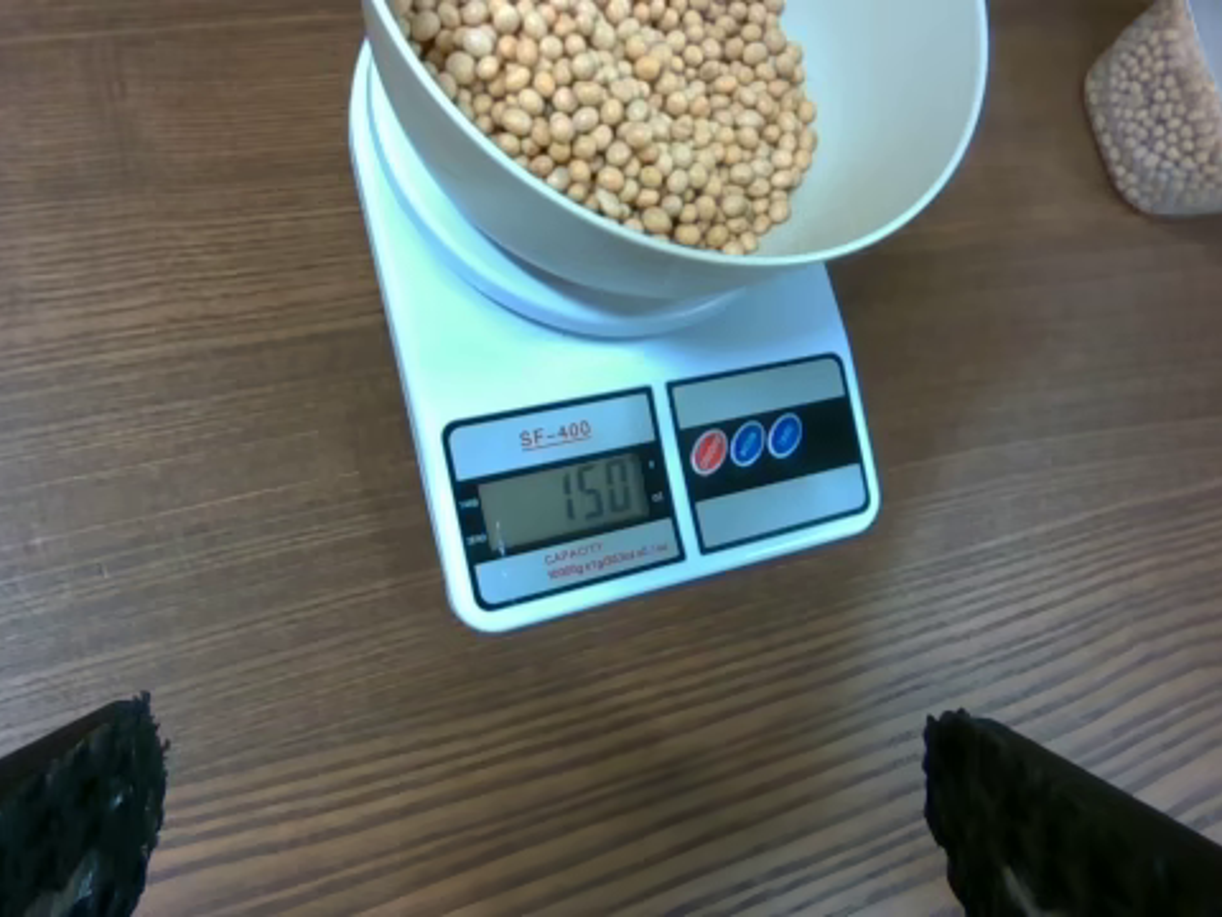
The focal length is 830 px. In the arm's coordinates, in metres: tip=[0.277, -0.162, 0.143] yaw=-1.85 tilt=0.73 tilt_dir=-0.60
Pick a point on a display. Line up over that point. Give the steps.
Display: pixel (548, 505)
Spot straight below the gripper: (416, 692)
Error right in the picture ≈ 0.034 m
Error up in the picture ≈ 0.055 m
Picture right, in the arm's axes = (cos(yaw), sin(yaw)) = (cos(-1.85), sin(-1.85)) = (-0.276, -0.961)
Picture up, in the arm's axes = (-sin(yaw), cos(yaw)) = (0.961, -0.276)
Move = error right × picture right + error up × picture up = 0.034 × (-0.276, -0.961) + 0.055 × (0.961, -0.276) = (0.043, -0.048) m
Goal = tip + move = (0.277, -0.162) + (0.043, -0.048) = (0.320, -0.210) m
Length of the move = √(0.043² + (-0.048)²) = 0.064 m
Already lined up (within 0.02 m)? 0.064 ≥ 0.02, so no
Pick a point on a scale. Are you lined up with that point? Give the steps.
Scale: pixel (645, 454)
Spot straight below the gripper: (416, 692)
Error right in the picture ≈ 0.065 m
Error up in the picture ≈ 0.072 m
Picture right, in the arm's axes = (cos(yaw), sin(yaw)) = (cos(-1.85), sin(-1.85)) = (-0.276, -0.961)
Picture up, in the arm's axes = (-sin(yaw), cos(yaw)) = (0.961, -0.276)
Move = error right × picture right + error up × picture up = 0.065 × (-0.276, -0.961) + 0.072 × (0.961, -0.276) = (0.051, -0.082) m
Goal = tip + move = (0.277, -0.162) + (0.051, -0.082) = (0.328, -0.244) m
Length of the move = √(0.051² + (-0.082)²) = 0.097 m
Lined up (within 0.02 m)? 0.097 ≥ 0.02, so no
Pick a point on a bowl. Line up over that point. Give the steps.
Bowl: pixel (894, 49)
Spot straight below the gripper: (416, 692)
Error right in the picture ≈ 0.120 m
Error up in the picture ≈ 0.182 m
Picture right, in the arm's axes = (cos(yaw), sin(yaw)) = (cos(-1.85), sin(-1.85)) = (-0.276, -0.961)
Picture up, in the arm's axes = (-sin(yaw), cos(yaw)) = (0.961, -0.276)
Move = error right × picture right + error up × picture up = 0.120 × (-0.276, -0.961) + 0.182 × (0.961, -0.276) = (0.142, -0.166) m
Goal = tip + move = (0.277, -0.162) + (0.142, -0.166) = (0.419, -0.328) m
Length of the move = √(0.142² + (-0.166)²) = 0.218 m
Already lined up (within 0.02 m)? 0.218 ≥ 0.02, so no
